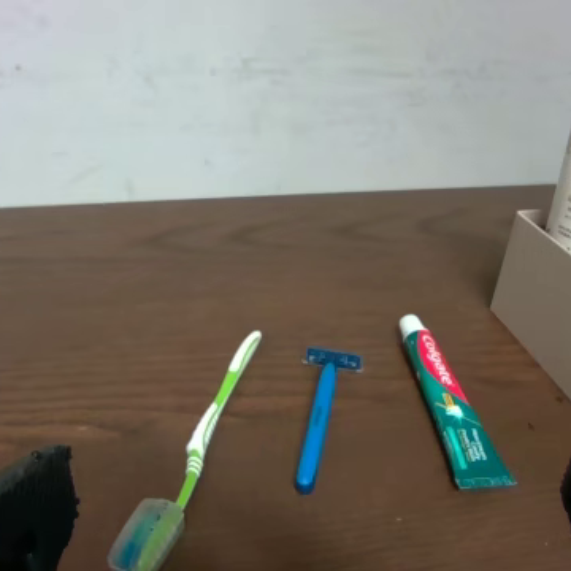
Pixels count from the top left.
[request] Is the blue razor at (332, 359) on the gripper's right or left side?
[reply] Right
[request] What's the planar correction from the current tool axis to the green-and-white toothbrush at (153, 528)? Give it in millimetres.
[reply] Left 75 millimetres, then down 141 millimetres
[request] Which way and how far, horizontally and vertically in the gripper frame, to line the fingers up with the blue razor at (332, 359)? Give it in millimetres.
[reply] Right 15 millimetres, then down 135 millimetres
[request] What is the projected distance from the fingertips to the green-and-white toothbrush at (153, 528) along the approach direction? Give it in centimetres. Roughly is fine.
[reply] 10 centimetres
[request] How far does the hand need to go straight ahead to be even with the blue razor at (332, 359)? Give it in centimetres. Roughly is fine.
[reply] 23 centimetres
